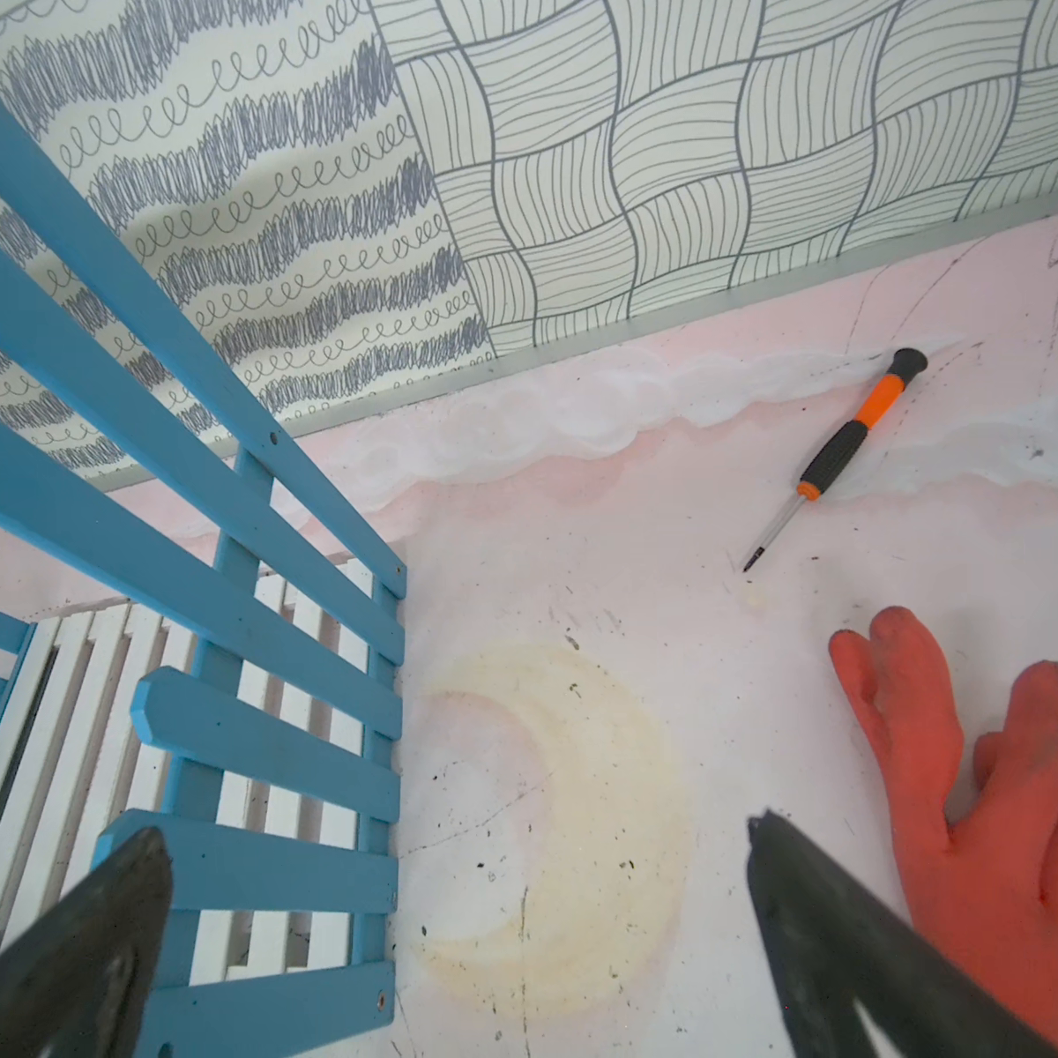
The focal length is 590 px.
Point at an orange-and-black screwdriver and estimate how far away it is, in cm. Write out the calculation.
Position in the image: (838, 450)
Opposite edges: (742, 569), (918, 350)
Span in the image = √((918 - 742)² + (569 - 350)²) = 281 px
Physical span ≈ 14.4 cm
Depth = focal length · physical span / span in the image = 590 · 14.4 / 281 = 30.2 cm
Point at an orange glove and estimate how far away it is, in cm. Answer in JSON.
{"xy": [1009, 879], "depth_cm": 19.4}
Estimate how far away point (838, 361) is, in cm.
33.8
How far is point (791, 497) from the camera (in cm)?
30.9
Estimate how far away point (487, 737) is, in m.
0.303
